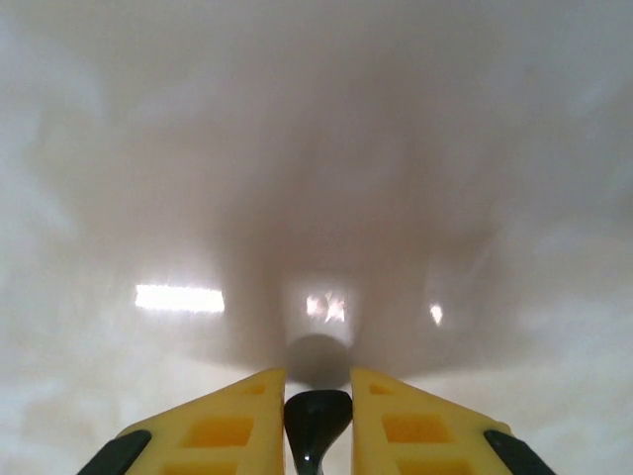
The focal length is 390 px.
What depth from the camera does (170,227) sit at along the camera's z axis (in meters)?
0.080

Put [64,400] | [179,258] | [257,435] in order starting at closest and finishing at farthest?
1. [257,435]
2. [179,258]
3. [64,400]

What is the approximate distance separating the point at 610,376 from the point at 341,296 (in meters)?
0.071

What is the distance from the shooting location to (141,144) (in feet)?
0.239

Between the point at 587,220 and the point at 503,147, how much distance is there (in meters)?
0.024

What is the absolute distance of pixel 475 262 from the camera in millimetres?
82

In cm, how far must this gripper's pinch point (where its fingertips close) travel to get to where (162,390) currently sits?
4.2

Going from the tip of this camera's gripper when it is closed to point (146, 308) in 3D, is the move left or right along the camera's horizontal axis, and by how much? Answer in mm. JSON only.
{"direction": "left", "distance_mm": 40}

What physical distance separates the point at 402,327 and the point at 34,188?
8.3 centimetres

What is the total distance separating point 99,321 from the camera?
0.092 meters

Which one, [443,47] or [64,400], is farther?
[64,400]

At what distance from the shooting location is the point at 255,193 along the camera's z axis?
7.6cm

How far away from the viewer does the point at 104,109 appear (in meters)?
0.070

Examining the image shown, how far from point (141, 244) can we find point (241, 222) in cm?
2.3

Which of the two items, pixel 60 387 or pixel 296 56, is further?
pixel 60 387

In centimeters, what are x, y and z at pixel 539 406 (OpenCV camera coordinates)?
(5.8, 4.3, 10.0)

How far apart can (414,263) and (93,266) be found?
0.230 feet

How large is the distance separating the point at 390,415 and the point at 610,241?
0.057 meters

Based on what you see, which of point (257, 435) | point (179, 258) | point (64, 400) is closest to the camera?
point (257, 435)

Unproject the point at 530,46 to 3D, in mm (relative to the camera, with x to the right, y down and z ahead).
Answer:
(35, -32, 64)

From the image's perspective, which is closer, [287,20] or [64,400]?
[287,20]

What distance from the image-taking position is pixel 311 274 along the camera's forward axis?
8.4cm

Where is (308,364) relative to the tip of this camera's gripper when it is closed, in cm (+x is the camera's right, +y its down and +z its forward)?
(-0.3, -0.5, 0.2)

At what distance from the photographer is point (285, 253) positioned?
82mm

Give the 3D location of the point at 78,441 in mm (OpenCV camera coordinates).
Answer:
(-69, 58, 112)

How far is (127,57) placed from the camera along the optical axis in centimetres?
6.6

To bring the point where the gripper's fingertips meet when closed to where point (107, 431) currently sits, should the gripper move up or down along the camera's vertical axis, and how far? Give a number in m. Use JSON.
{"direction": "down", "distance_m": 0.019}
